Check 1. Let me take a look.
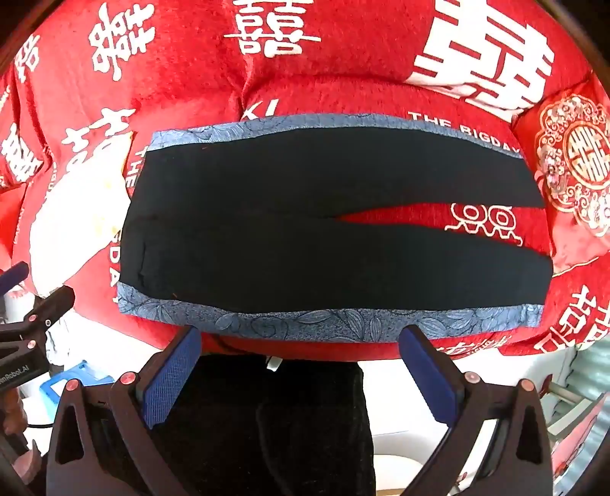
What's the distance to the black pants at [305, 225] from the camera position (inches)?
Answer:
12.2
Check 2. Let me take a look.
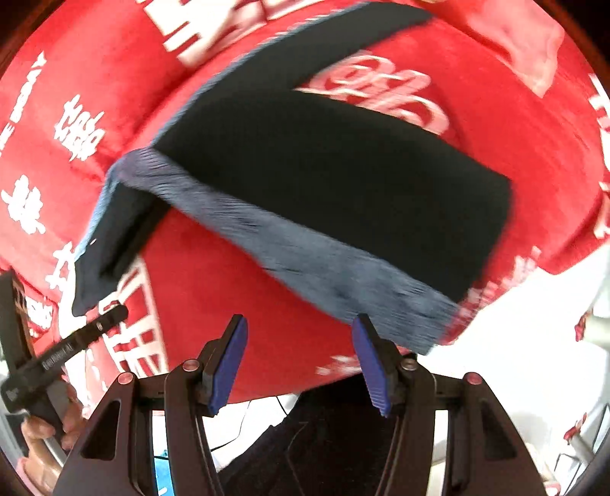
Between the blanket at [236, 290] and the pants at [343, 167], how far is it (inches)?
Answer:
5.3
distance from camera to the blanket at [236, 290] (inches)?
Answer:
8.0
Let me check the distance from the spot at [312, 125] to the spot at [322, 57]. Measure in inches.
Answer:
4.5
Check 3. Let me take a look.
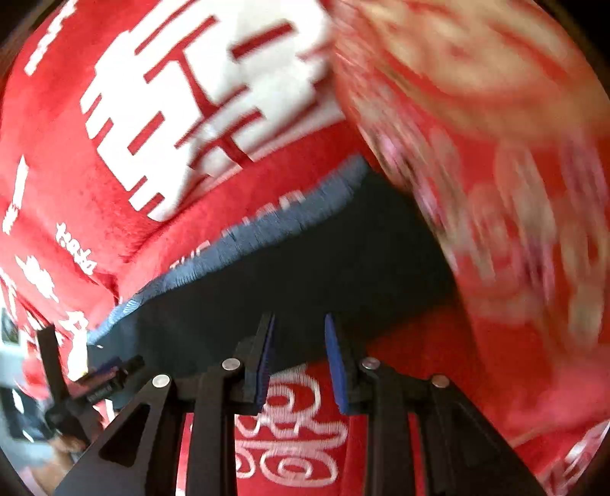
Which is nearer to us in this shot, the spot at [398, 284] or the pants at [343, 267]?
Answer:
spot at [398, 284]
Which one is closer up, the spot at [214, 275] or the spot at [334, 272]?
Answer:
spot at [334, 272]
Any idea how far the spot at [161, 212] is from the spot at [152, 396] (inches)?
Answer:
12.8
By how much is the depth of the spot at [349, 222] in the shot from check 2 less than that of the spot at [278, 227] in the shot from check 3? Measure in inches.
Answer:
3.0
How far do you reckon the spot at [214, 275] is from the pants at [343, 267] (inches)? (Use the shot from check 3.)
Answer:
5.9
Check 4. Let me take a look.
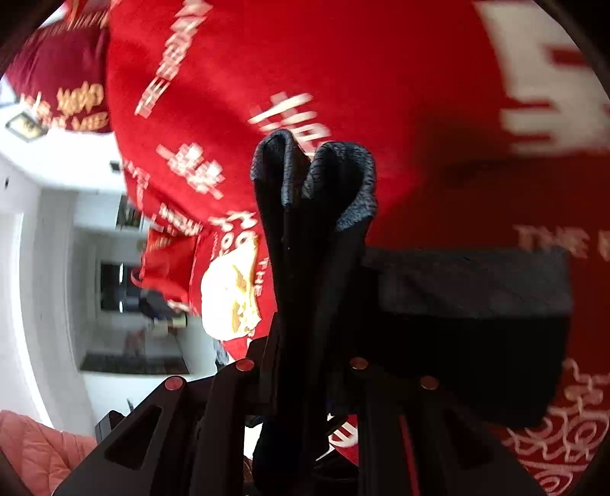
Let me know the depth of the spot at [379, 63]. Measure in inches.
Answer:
6.4
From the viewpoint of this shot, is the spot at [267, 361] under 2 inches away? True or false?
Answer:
false
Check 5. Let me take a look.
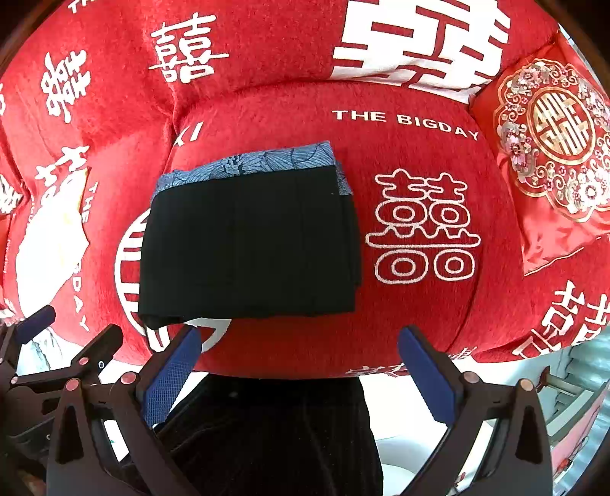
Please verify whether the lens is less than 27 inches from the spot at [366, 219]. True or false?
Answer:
true
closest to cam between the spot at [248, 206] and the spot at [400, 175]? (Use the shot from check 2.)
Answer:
spot at [400, 175]
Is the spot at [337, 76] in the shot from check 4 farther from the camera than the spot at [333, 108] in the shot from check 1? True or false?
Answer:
false
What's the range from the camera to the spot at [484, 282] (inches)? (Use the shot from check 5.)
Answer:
10.9
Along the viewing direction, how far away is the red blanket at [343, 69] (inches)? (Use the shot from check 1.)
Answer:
12.9
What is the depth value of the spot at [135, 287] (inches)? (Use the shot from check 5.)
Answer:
13.0
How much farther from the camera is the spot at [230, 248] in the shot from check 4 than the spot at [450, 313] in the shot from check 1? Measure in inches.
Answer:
20.4
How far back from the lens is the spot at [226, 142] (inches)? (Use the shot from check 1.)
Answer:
14.1
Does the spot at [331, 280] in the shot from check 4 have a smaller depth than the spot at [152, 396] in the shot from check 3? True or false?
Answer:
false
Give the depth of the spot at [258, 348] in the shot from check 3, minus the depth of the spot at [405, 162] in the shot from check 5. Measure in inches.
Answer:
-8.9
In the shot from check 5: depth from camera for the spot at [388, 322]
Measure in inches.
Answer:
11.3
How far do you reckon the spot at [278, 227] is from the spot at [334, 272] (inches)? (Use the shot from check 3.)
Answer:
3.1
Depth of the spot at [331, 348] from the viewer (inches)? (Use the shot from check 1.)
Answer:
12.7
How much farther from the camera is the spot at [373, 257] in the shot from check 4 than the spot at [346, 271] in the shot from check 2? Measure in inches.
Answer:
2.0
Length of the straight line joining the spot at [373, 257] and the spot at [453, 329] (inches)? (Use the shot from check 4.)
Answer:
4.1
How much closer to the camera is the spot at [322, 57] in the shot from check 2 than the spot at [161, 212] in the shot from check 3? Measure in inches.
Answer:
5.1
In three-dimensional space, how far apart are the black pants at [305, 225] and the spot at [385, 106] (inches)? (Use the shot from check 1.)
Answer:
11.3
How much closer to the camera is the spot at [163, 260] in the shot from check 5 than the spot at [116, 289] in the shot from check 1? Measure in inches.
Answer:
3.6
